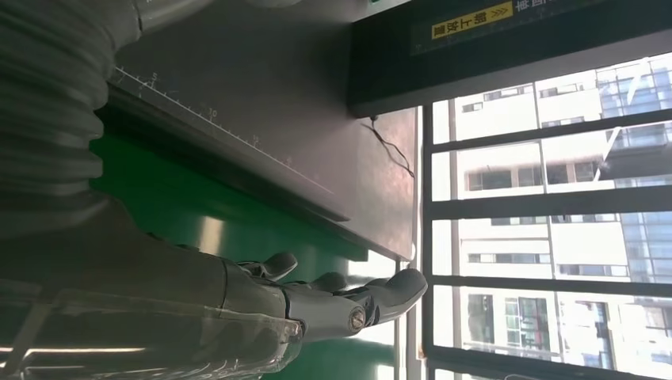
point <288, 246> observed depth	0.457 meters.
